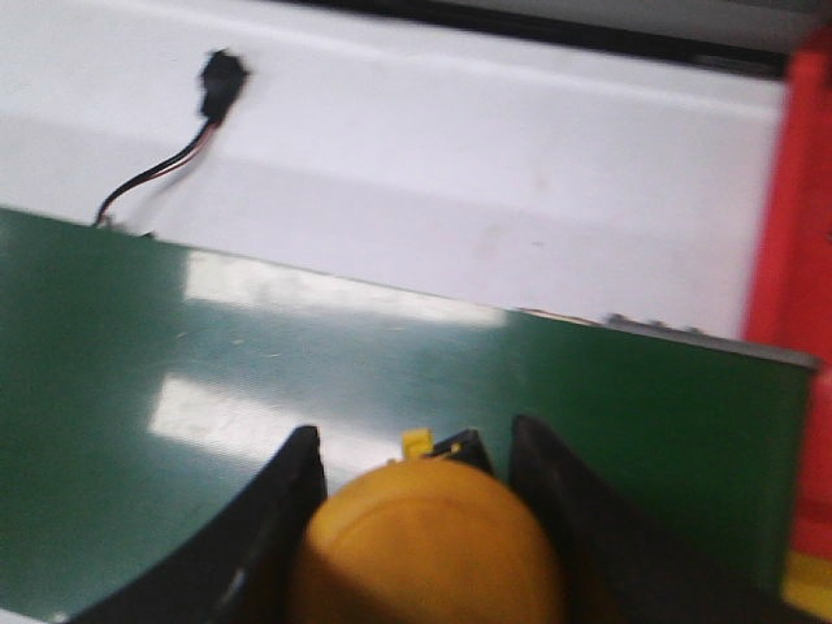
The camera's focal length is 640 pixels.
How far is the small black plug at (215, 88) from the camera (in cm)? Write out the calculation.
Actual size ≈ 3.7 cm
Opposite edges: (202, 113), (235, 56)
Apparent size = √((235 − 202)² + (113 − 56)²) = 66 px
Depth = focal length × actual size ÷ apparent size = 640 × 3.7 ÷ 66 = 35.9 cm
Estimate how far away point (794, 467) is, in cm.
22.2
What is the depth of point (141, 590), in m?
0.067
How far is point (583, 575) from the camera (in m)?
0.073
